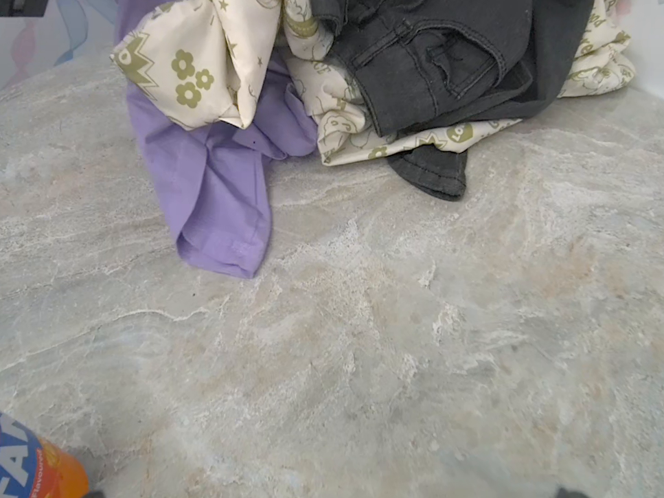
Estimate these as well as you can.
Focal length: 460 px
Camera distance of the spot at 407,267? It's roughly 36.9 cm from the lens.
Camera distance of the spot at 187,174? It's roughly 38.2 cm from the lens.
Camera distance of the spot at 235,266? It's roughly 37.9 cm from the lens.
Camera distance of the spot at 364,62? It's roughly 40.5 cm from the lens.
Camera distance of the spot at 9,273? It's roughly 39.1 cm from the lens.
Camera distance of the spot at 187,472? It's roughly 28.9 cm from the lens.
